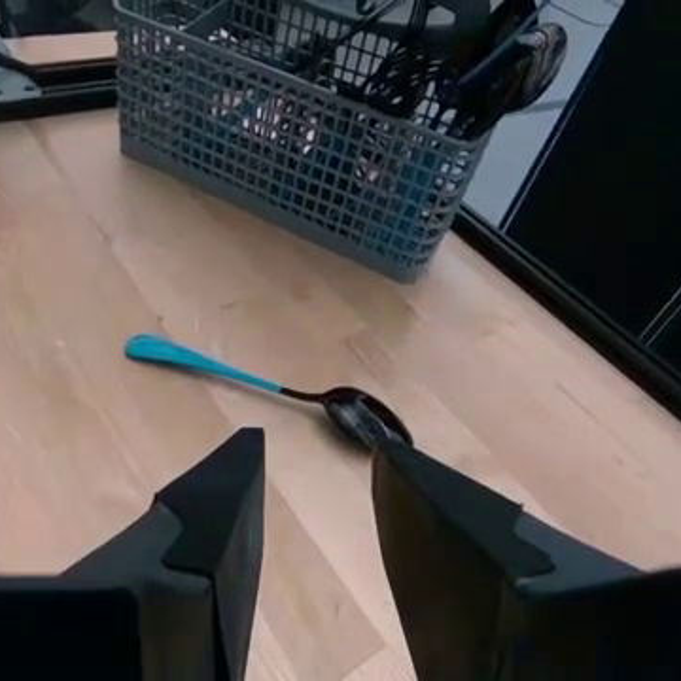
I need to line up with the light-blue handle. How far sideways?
Should be 0.091 meters to the left.

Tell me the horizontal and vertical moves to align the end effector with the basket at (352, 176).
0.055 meters to the right and 0.011 meters up in the tool frame.

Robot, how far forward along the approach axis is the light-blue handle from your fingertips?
0.286 meters or so.

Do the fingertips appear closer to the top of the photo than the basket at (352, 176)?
No.

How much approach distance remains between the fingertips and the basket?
About 0.395 meters along the axis.

